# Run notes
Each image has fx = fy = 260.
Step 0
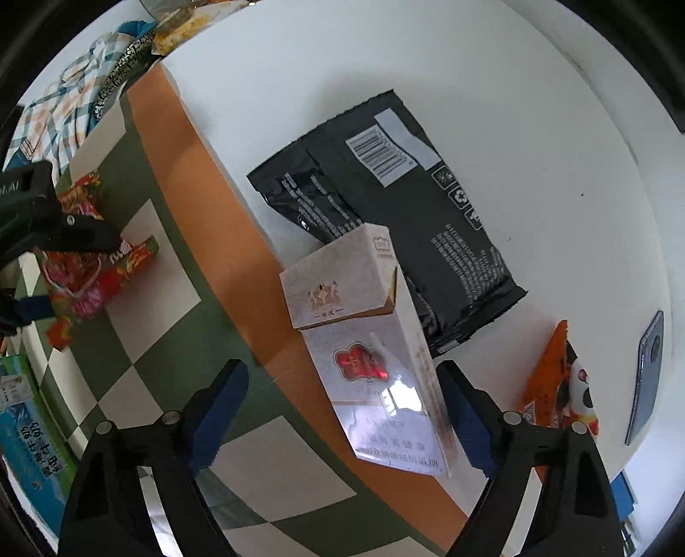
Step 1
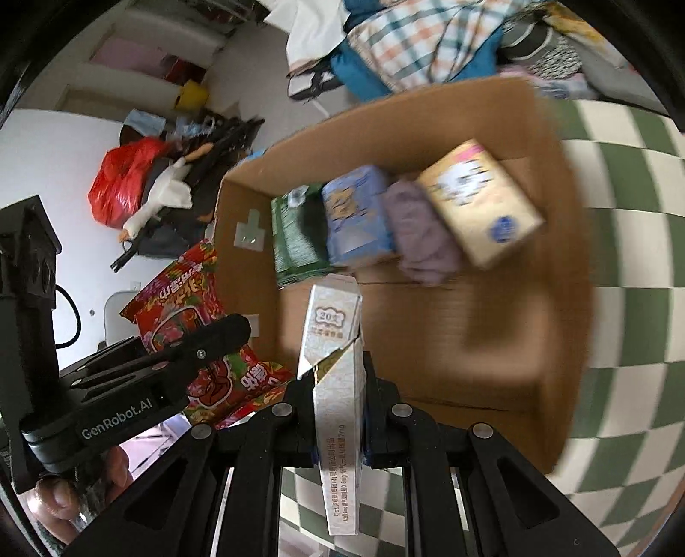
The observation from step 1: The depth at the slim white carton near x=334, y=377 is 7.4 cm.
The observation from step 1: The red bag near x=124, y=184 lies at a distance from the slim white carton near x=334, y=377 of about 185.7 cm.
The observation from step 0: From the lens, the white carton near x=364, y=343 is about 8.2 cm away.
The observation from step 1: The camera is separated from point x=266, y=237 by 33.6 cm.
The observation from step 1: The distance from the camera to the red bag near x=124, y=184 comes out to 114.6 cm.
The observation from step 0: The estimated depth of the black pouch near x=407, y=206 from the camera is 9.4 cm.
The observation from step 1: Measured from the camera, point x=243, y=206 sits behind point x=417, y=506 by 26.2 cm.
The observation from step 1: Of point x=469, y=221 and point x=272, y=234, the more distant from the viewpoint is point x=272, y=234.
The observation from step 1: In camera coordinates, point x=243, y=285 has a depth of 31.0 cm.
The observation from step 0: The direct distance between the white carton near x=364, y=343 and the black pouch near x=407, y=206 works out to 5.3 cm.
